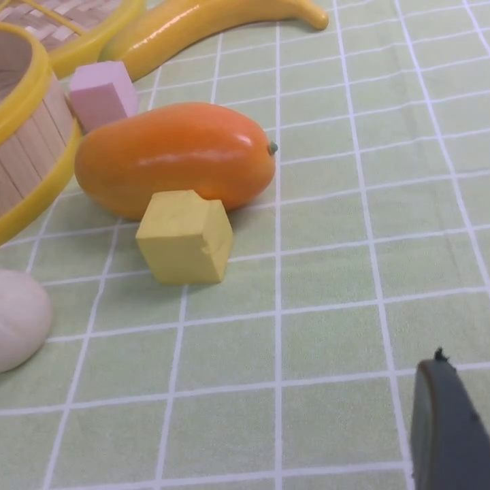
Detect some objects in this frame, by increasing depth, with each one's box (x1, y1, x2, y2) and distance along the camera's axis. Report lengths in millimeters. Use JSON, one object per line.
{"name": "yellow cube", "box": [135, 191, 233, 284], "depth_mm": 292}
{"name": "pink cube", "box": [69, 61, 139, 132], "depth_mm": 412}

